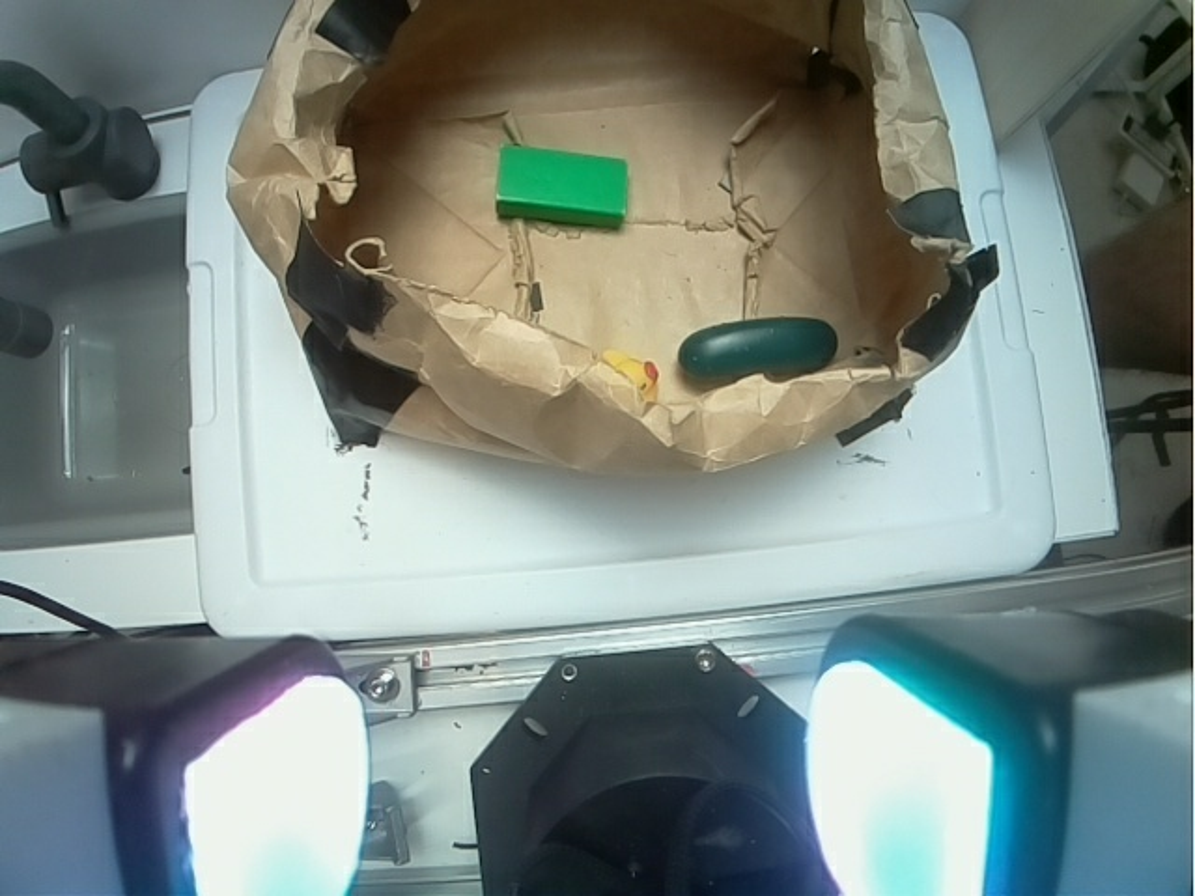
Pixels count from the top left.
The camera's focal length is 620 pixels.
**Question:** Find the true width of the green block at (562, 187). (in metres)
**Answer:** The span of the green block at (562, 187) from edge to edge is 0.037 m.

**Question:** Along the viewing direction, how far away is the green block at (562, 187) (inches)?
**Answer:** From where the picture was taken, the green block at (562, 187) is about 11.7 in away.

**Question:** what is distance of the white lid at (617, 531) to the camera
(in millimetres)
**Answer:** The estimated depth of the white lid at (617, 531) from the camera is 303 mm.

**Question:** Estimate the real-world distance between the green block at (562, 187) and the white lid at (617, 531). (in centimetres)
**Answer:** The 3D distance between the green block at (562, 187) and the white lid at (617, 531) comes to 16.9 cm.

